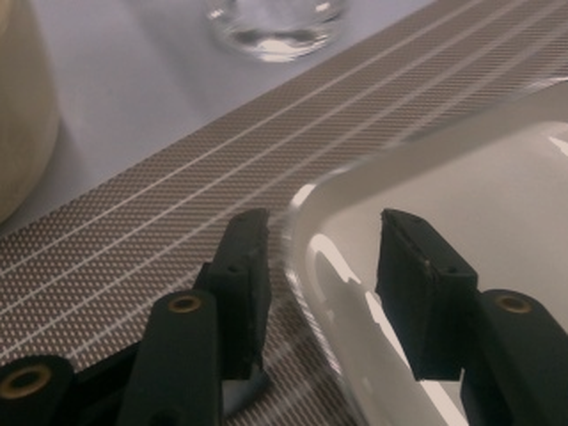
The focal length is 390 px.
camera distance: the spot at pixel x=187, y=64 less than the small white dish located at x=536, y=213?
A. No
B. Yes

A

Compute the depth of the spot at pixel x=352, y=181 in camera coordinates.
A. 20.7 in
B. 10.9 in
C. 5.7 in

C

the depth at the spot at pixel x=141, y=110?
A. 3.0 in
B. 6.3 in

B

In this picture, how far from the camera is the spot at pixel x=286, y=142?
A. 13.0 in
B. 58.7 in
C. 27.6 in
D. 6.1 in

D

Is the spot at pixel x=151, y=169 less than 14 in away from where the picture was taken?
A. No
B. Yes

B

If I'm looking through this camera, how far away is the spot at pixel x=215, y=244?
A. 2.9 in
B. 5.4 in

B

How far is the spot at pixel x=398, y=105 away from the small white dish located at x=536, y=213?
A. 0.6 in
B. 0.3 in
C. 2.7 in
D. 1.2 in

C

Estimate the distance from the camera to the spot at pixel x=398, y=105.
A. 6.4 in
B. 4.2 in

A

